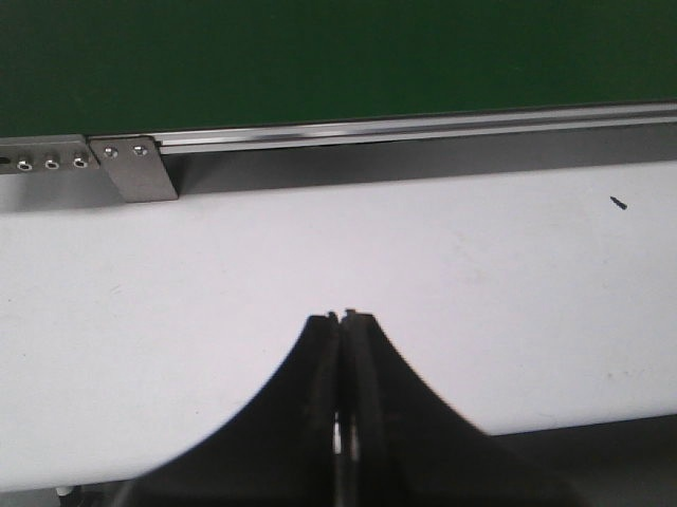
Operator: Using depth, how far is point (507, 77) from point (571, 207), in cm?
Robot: 11.1 cm
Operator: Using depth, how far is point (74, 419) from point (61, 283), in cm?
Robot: 8.2 cm
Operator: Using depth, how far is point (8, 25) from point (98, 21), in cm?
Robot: 4.4 cm
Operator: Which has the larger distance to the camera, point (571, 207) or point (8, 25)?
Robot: point (571, 207)
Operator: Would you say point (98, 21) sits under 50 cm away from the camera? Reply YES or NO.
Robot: YES
